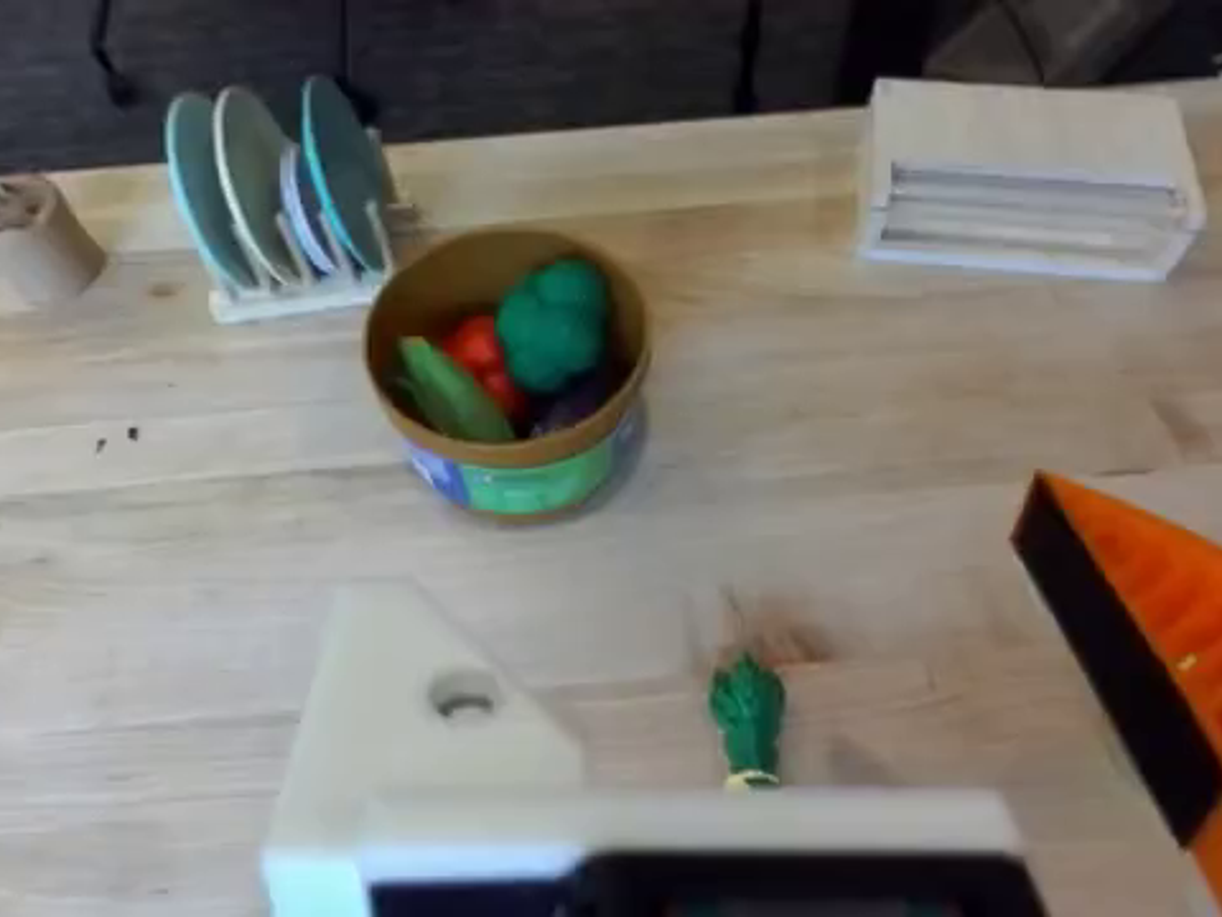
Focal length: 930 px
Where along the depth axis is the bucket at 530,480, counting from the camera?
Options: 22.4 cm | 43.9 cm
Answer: 43.9 cm
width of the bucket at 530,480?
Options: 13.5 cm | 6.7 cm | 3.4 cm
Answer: 13.5 cm
